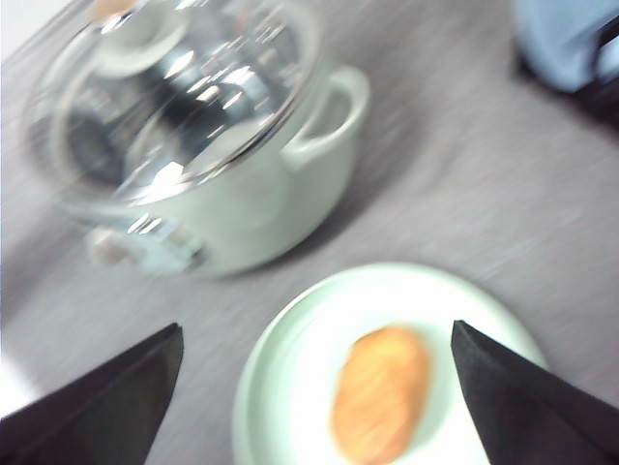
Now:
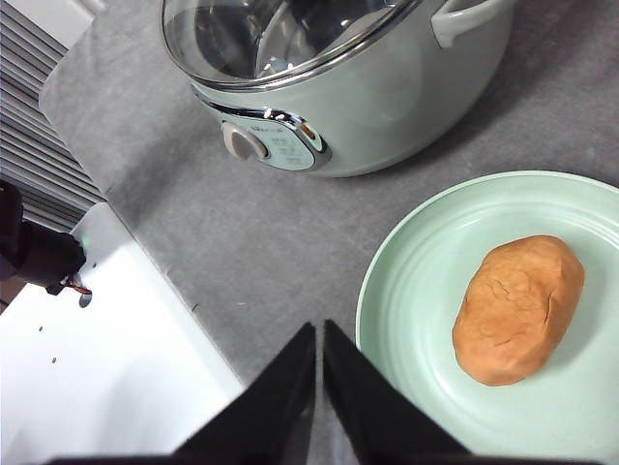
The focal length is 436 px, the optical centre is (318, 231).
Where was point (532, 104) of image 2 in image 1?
[381, 206]
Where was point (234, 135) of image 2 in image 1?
[105, 242]
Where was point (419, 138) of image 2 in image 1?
[288, 238]
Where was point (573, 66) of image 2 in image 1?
[410, 175]
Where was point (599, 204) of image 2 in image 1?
[438, 293]
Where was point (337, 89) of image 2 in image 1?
[207, 202]
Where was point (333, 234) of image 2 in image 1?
[213, 332]
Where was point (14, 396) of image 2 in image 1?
out of view
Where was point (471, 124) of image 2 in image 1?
[334, 223]
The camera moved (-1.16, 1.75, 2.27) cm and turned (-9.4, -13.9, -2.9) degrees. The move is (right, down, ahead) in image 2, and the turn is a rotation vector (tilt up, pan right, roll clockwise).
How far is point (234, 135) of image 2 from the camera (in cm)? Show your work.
In image 1: (105, 242)
Lens distortion: small
Corrected for the turn = (105, 242) rotated by (9.4, 13.9, 2.9) degrees = (224, 164)
Parallax in y = 164 - 135 = 29 px
Pixels from centre = 164 - 231 = -67 px
Depth = (focal length * move down - pixels from centre * move ahead) / parallax = (436 * 1.75 - (-67) * 2.27) / 29 = (763 - (-152.09)) / 29 = 915.09 / 29 = 31.6 cm
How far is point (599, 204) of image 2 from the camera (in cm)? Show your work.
In image 1: (438, 293)
Lens distortion: small
Corrected for the turn = (438, 293) rotated by (9.4, 13.9, 2.9) degrees = (559, 233)
Parallax in x = 559 - 599 = -40 px
Pixels from centre = 559 - 318 = 241 px
Depth = (focal length * move right - pixels from centre * move ahead) / parallax = (436 * (-1.16) - 241 * 2.27) / (-40) = (-505.76 - 547.07) / (-40) = -1052.83 / (-40) = 26.3 cm
